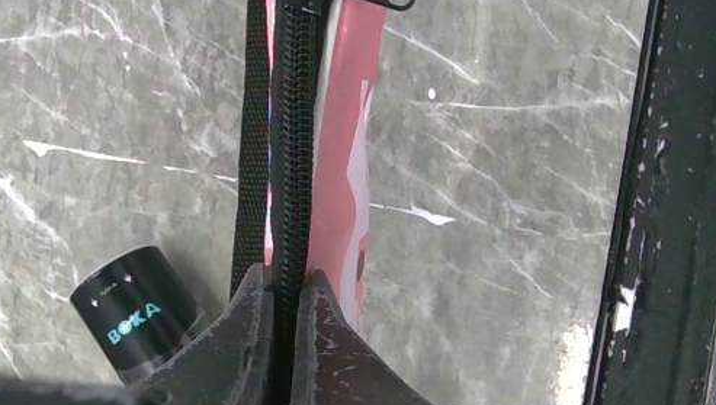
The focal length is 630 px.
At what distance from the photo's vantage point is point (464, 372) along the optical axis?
16.66 inches

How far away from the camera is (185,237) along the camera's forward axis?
448 millimetres

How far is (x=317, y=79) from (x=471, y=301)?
31.7 cm

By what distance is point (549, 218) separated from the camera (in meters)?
0.429

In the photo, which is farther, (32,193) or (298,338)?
(32,193)

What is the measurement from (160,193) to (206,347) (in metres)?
0.380

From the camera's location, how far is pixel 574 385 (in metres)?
0.417

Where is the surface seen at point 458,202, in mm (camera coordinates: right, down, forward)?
(68, 0, 435)

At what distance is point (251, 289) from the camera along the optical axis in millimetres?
124

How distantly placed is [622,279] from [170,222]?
12.33 inches

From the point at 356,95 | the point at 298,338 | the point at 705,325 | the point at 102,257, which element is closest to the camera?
the point at 298,338

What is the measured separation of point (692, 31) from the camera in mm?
433

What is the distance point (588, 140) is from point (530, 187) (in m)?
0.051

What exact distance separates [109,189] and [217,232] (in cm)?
9.0

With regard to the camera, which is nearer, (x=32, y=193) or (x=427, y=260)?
(x=427, y=260)

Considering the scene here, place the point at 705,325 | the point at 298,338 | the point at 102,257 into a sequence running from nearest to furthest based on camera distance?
the point at 298,338 < the point at 705,325 < the point at 102,257

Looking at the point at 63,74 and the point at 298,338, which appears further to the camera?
the point at 63,74

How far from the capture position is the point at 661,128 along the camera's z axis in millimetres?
429

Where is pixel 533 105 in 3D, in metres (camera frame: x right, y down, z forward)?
(0.120, -0.067, 0.438)

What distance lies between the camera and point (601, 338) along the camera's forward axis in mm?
419

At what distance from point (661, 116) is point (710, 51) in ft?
0.180

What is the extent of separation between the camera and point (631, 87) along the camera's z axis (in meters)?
0.434

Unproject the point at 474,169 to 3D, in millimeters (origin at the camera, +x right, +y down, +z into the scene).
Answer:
(79, -23, 437)
